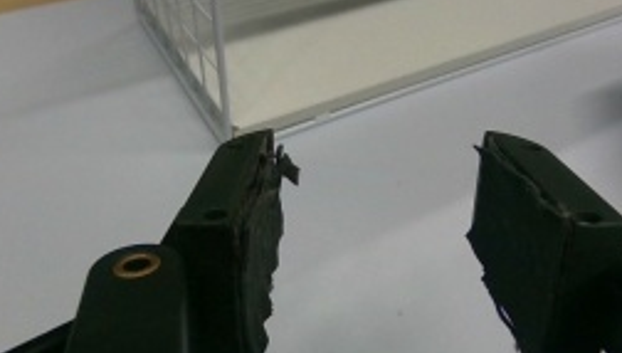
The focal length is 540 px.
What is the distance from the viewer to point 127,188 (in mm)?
264

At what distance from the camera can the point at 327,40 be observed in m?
0.34

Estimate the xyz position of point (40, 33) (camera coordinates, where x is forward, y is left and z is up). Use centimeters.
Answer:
(36.1, 18.1, 9.6)

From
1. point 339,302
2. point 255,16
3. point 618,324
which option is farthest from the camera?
point 255,16

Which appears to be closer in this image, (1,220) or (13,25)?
(1,220)

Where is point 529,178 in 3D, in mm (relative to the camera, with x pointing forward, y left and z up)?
(86, -35, 0)

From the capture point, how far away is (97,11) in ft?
1.25

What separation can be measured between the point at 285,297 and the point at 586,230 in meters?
0.17

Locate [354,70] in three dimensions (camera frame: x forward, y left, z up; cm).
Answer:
(31.8, -2.6, 6.4)

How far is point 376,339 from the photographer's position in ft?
0.70

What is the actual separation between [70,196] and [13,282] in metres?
0.05

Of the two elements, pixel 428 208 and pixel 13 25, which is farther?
pixel 13 25

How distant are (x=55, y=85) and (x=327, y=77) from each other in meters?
0.16

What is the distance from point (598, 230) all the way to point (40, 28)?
0.38 m

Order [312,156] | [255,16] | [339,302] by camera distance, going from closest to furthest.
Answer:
1. [339,302]
2. [312,156]
3. [255,16]

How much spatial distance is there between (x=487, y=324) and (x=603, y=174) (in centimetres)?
12.2

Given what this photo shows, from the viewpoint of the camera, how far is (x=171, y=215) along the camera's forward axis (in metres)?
0.25

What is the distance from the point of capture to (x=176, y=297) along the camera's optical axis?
0.215 ft

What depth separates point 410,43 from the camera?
34.1 cm

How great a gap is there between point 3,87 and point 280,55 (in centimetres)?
16.4

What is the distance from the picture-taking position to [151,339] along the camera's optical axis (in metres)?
0.06

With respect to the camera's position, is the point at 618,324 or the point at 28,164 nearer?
the point at 618,324

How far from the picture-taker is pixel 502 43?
0.34 m
